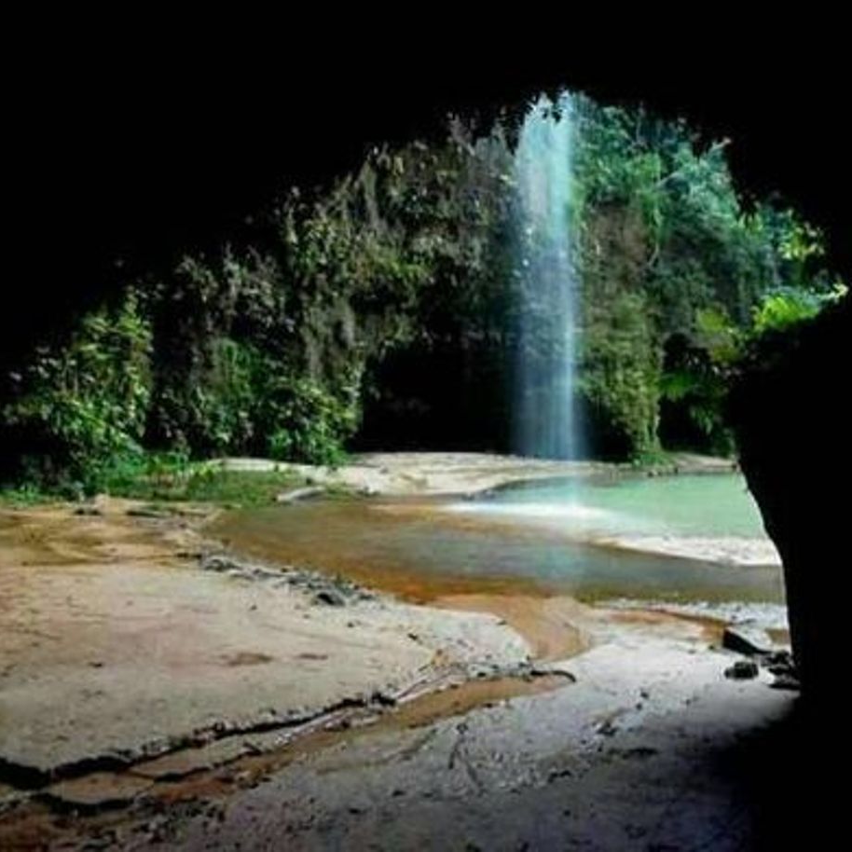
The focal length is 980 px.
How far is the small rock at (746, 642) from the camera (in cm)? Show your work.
Edge pixels: (721, 639), (777, 647)
Real size ~ 37.5 cm
Size in pixels = sqrt((777 - 721)**2 + (647 - 639)**2) = 57 px
Distance from the camera = focal length * real size / size in pixels = 980 * 37.5 / 57 = 644.7 cm
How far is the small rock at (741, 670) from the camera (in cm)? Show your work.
Edge pixels: (723, 672), (760, 670)
Real size ~ 21.4 cm
Size in pixels = sqrt((760 - 723)**2 + (672 - 670)**2) = 37 px
Distance from the camera = focal length * real size / size in pixels = 980 * 21.4 / 37 = 566.8 cm
